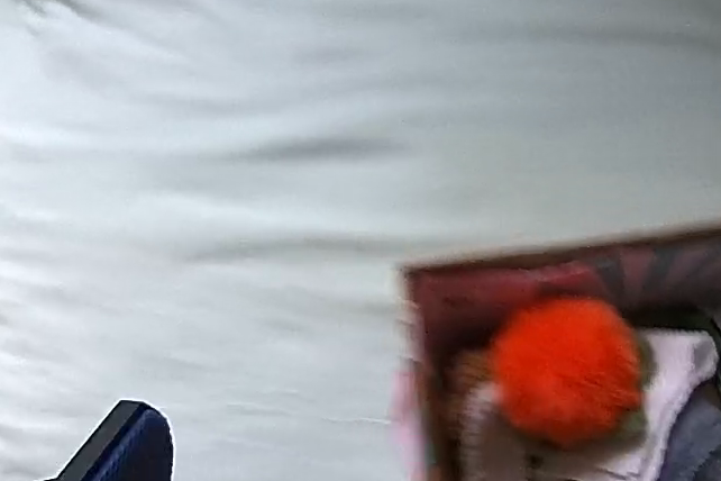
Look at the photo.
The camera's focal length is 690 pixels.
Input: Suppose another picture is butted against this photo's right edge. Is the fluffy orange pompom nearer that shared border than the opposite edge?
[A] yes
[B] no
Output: [A] yes
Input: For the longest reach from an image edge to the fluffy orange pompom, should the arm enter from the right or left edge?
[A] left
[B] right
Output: [A] left
